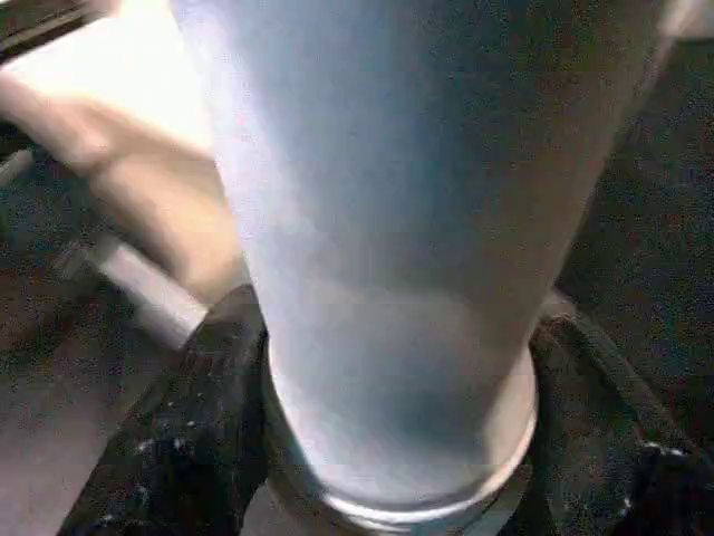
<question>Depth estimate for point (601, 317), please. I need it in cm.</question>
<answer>17.7 centimetres</answer>
